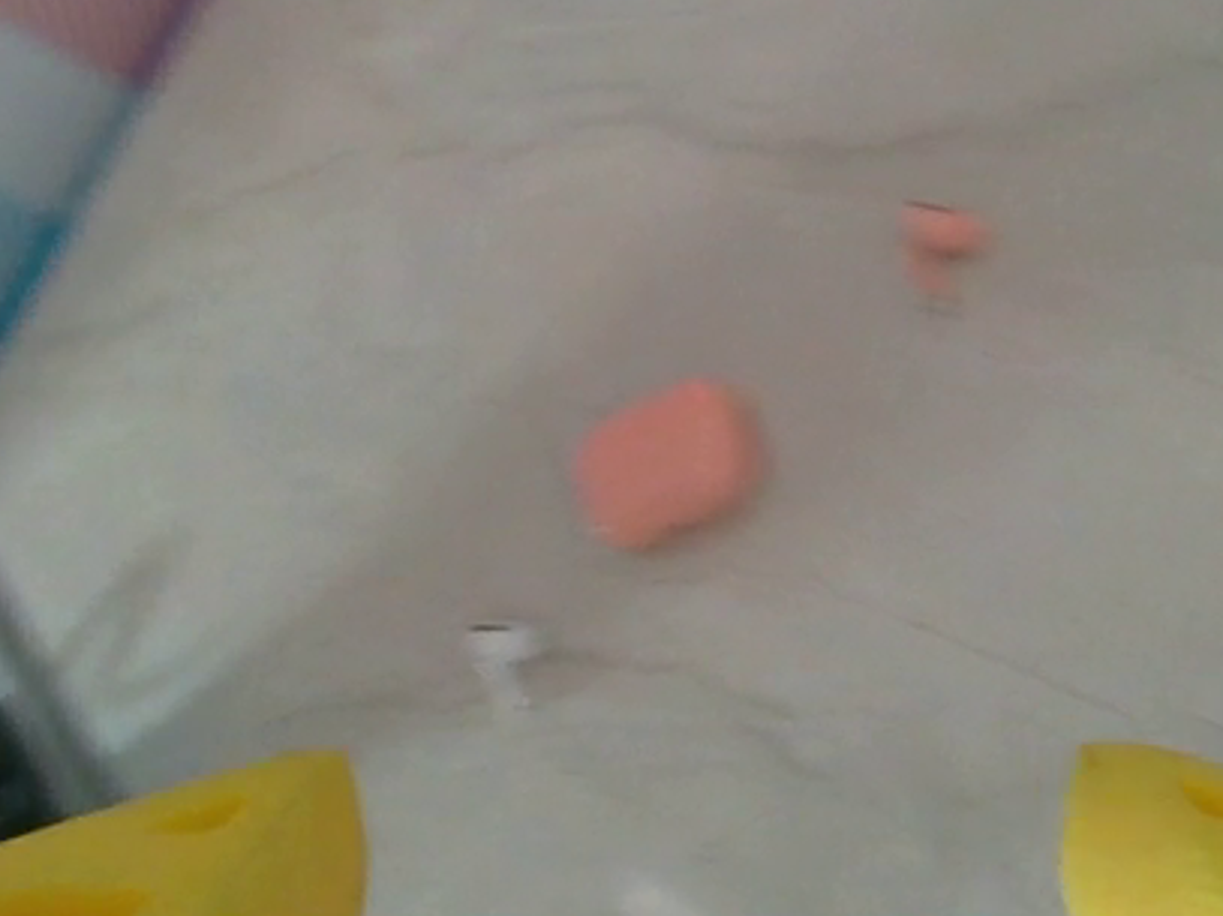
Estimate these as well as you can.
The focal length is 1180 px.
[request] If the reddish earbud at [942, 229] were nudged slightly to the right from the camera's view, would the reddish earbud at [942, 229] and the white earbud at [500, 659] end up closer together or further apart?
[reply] further apart
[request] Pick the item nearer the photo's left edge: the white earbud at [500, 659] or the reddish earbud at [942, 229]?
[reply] the white earbud
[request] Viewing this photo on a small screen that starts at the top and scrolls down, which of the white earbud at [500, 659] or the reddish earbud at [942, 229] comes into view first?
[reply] the reddish earbud
